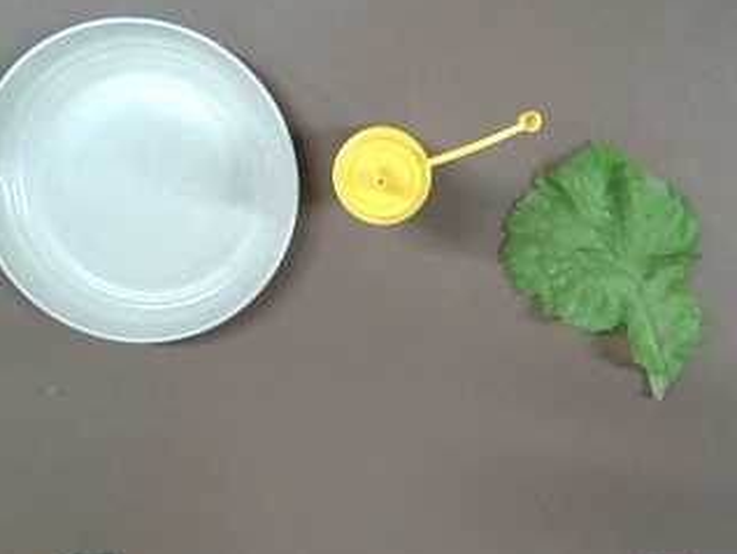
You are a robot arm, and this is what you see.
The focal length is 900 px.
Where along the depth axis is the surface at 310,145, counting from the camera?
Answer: roughly 57.8 centimeters
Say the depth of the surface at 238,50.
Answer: roughly 57.0 centimeters
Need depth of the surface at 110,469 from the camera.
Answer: roughly 62.2 centimeters
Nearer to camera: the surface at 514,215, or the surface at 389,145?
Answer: the surface at 389,145
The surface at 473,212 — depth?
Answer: roughly 58.1 centimeters
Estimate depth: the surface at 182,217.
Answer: roughly 58.3 centimeters
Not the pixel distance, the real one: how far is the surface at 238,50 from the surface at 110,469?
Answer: roughly 29.0 centimeters
